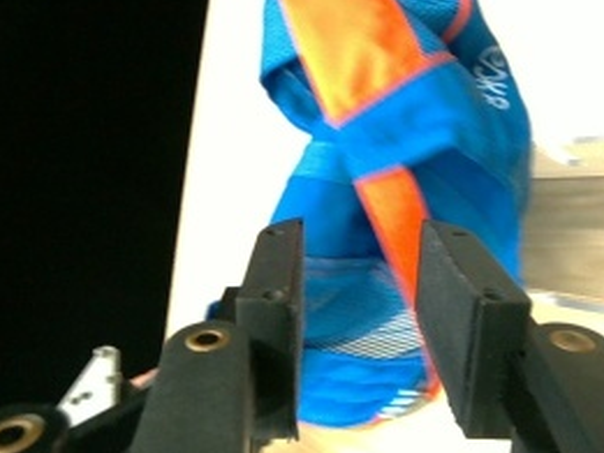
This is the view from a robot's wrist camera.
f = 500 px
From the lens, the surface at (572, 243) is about 9.8in away.
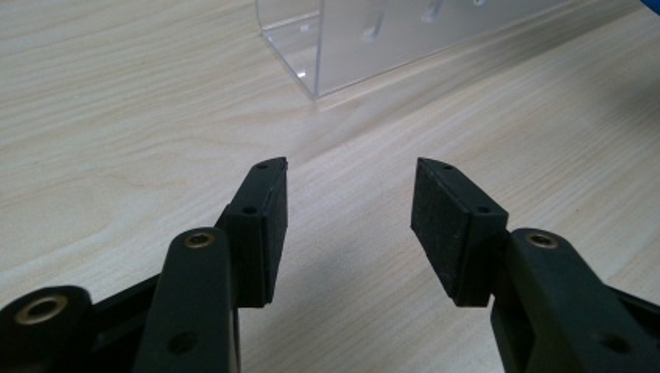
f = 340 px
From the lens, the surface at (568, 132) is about 8.2in away.
